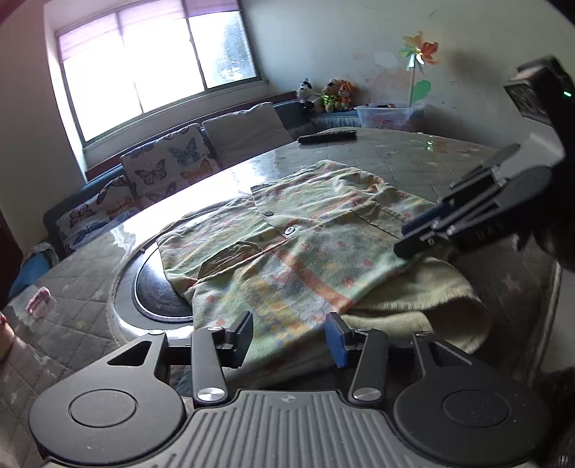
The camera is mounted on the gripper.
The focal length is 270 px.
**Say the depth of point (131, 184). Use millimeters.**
1542 mm

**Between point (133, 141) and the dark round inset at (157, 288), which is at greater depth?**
point (133, 141)

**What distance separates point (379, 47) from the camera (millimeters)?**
1426 mm

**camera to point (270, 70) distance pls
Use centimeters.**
246.8 cm

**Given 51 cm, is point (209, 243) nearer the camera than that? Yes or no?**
yes

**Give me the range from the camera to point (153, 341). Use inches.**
3.4 in

